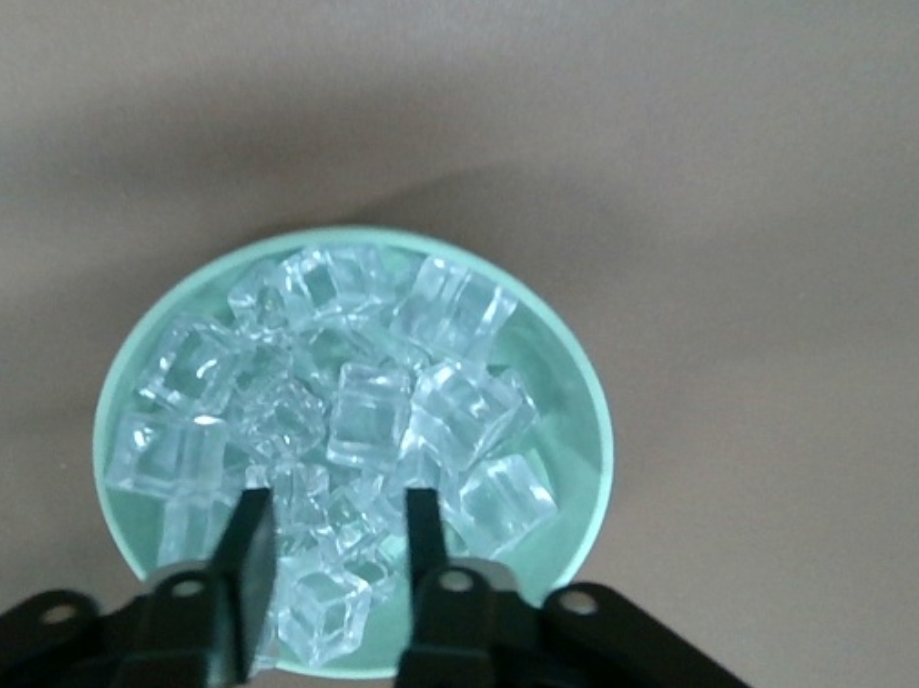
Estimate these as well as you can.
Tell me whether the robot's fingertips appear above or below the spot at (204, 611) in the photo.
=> Above
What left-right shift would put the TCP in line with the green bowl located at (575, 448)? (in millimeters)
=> Right: 62 mm
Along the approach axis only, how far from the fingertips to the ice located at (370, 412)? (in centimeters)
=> About 3.4 cm
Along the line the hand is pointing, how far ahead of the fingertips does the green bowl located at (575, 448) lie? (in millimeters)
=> About 23 mm
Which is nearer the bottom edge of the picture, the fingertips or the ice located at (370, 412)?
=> The fingertips
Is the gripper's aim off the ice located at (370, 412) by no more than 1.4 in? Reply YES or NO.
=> YES
